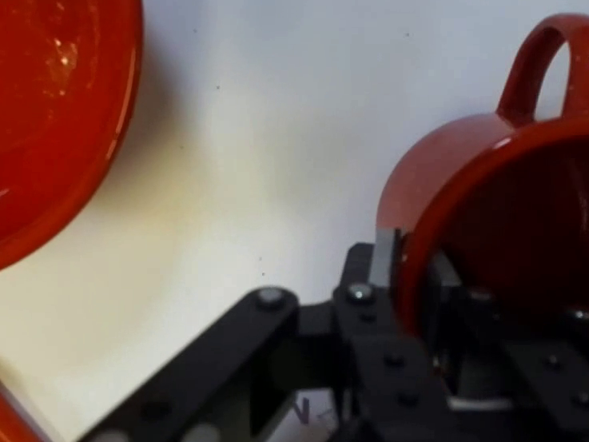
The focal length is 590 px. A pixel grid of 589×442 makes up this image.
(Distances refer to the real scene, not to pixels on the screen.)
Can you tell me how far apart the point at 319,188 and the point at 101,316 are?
0.339 feet

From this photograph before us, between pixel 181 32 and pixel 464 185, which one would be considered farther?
pixel 181 32

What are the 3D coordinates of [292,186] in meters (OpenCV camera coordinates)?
(-0.001, -0.013, 0.221)

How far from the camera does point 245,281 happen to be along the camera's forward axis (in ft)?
0.760

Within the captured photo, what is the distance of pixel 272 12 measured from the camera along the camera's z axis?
207mm

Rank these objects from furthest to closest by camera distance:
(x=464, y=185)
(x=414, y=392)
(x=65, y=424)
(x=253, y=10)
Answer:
(x=65, y=424), (x=253, y=10), (x=464, y=185), (x=414, y=392)

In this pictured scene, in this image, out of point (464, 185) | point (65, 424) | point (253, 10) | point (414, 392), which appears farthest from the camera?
point (65, 424)

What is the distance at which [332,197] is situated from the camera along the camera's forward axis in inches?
8.72

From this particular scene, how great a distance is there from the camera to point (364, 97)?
0.696ft

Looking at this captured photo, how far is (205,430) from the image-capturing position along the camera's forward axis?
0.294 ft

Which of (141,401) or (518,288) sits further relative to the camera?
(518,288)

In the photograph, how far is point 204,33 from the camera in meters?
0.210

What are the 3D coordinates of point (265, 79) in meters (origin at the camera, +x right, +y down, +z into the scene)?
(-0.010, -0.052, 0.212)

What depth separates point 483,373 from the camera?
11.4 cm

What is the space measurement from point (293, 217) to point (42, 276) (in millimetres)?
104

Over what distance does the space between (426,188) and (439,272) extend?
0.080ft

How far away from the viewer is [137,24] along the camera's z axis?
15.9cm

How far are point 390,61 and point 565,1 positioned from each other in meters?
0.062

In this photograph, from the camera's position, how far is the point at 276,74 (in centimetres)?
21.2

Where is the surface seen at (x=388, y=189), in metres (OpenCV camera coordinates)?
(0.034, -0.011, 0.209)

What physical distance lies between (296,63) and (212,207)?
63 mm

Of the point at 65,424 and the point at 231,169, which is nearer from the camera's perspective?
the point at 231,169

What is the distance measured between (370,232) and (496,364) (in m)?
0.118
